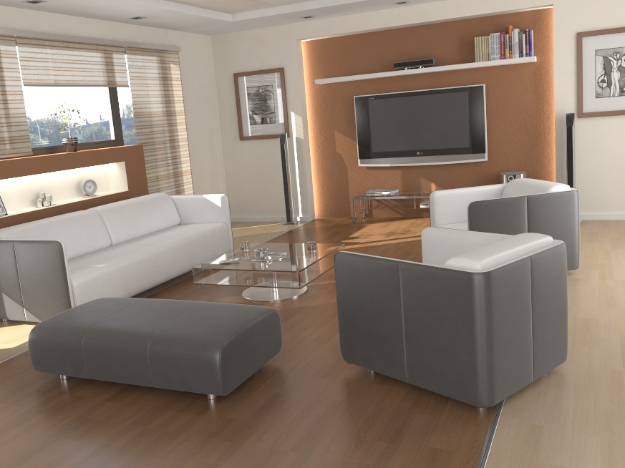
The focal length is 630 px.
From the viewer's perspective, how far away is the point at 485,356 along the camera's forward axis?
9.03 feet

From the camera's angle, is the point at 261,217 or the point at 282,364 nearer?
the point at 282,364

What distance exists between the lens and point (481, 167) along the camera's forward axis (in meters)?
7.56

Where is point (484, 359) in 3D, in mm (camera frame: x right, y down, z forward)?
(739, 540, 2756)

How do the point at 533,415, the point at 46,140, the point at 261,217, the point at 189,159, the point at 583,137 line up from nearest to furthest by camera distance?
the point at 533,415, the point at 46,140, the point at 583,137, the point at 189,159, the point at 261,217

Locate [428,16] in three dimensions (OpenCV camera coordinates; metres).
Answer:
(1.32, -2.48, 7.20)

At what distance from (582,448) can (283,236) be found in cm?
513

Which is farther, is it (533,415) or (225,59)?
(225,59)

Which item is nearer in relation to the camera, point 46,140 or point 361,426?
point 361,426

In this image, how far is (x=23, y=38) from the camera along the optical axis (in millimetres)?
5568

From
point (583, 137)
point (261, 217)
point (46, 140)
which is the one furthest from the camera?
point (261, 217)

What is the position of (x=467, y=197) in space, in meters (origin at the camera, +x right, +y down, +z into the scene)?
(1.30, -0.30, 5.35)

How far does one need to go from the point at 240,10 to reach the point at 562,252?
5.18 meters

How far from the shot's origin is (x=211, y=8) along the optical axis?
6.80 m

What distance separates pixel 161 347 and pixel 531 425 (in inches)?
69.3

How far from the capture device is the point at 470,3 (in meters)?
7.00

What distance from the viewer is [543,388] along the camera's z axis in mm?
3054

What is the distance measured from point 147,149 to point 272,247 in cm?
262

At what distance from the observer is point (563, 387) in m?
3.05

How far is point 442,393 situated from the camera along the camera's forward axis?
2958 mm

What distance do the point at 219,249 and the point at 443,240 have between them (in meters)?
3.01

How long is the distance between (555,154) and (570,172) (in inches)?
12.8

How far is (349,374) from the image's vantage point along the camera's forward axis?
3388 mm
